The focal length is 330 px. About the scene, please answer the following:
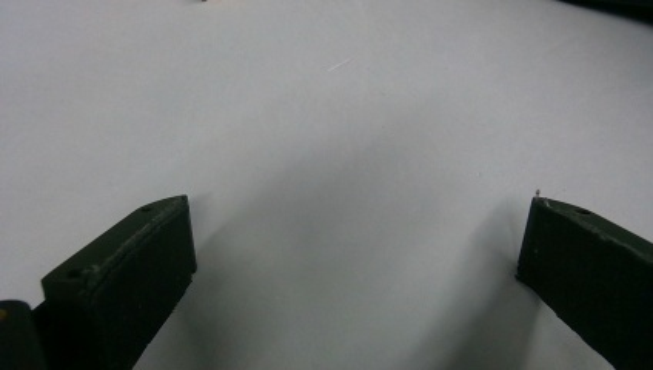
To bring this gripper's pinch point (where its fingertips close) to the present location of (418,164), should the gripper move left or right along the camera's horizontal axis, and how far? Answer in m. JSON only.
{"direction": "right", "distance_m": 0.021}

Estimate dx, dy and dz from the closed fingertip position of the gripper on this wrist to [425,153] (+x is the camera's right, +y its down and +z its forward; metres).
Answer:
(0.024, -0.017, 0.002)

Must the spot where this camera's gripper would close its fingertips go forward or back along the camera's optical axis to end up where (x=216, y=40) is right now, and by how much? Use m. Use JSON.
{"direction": "forward", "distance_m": 0.025}

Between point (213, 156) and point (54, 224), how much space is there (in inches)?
2.08

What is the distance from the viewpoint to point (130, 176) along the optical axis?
0.364ft

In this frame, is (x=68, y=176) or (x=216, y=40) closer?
(x=68, y=176)

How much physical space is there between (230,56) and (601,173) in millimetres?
142

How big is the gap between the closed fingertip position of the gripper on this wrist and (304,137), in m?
0.030

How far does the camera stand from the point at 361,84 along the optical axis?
0.128 m

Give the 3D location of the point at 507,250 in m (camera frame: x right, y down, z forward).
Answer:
(0.055, 0.020, 0.100)

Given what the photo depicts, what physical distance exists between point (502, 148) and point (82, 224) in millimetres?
141

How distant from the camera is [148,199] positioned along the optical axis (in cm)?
10.8

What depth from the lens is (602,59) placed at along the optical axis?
133 mm

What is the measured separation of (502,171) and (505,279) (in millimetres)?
36

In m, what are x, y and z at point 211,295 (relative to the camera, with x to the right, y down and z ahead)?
(-0.032, 0.032, 0.095)

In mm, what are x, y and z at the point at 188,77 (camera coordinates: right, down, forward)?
(-53, -41, 129)

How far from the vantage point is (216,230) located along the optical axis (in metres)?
0.103

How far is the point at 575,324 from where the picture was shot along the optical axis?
0.236ft

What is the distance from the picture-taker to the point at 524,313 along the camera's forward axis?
9.3 centimetres

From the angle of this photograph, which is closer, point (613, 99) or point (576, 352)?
point (576, 352)

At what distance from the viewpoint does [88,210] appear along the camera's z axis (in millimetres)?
106

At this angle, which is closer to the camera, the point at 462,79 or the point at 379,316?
the point at 379,316

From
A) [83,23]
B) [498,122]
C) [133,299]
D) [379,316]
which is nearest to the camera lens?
[133,299]

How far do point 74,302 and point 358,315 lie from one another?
66 millimetres

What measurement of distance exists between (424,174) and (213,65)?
91 mm

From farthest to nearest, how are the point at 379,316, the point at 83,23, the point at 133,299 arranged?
the point at 83,23 → the point at 379,316 → the point at 133,299

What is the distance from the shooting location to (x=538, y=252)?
80 mm
